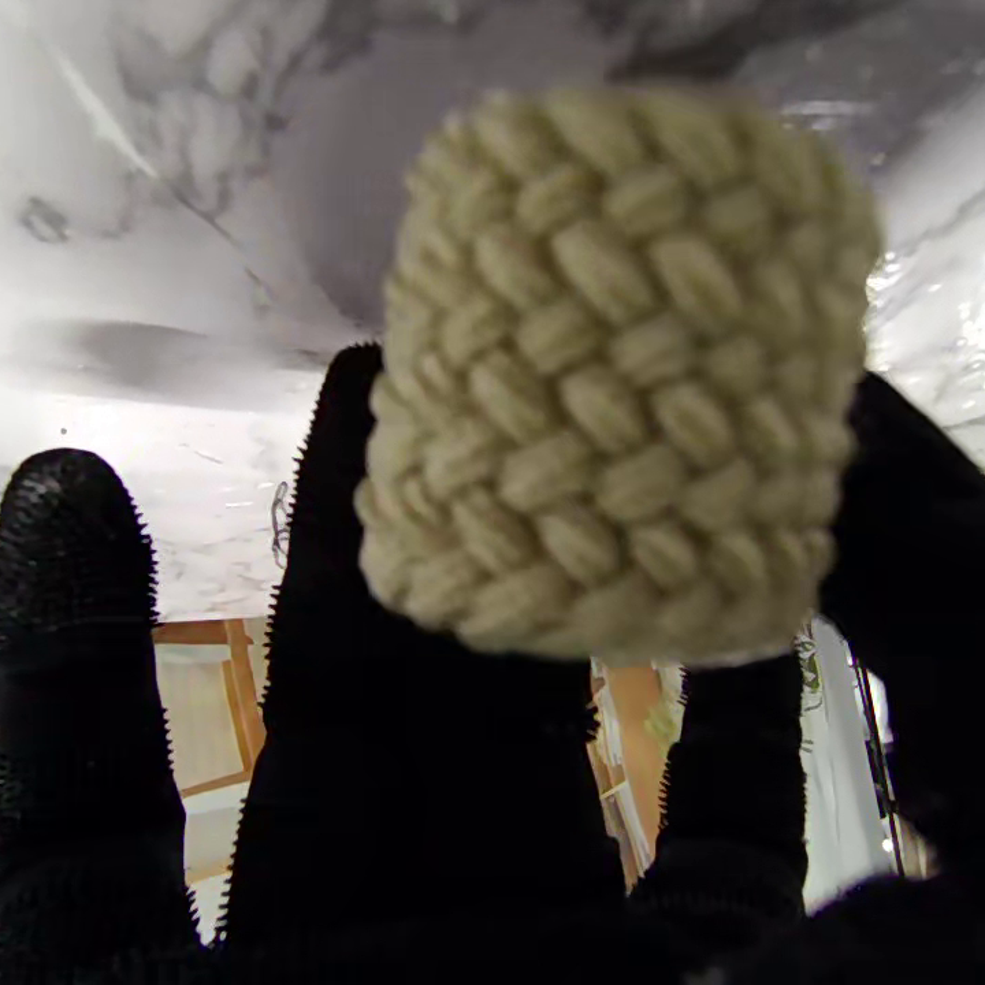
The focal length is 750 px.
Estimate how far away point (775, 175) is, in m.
0.06
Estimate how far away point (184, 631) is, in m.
0.61
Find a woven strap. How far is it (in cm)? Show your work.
Pixel: (612, 446)
Endpoints: (576, 657), (659, 91)
Size in pixels = √((659 - 576)² + (657 - 91)²) = 572 px
Physical size ≈ 4.9 cm
Distance = focal length × physical size / size in pixels = 750 × 4.9 / 572 = 6.4 cm
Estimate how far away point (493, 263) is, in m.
0.06
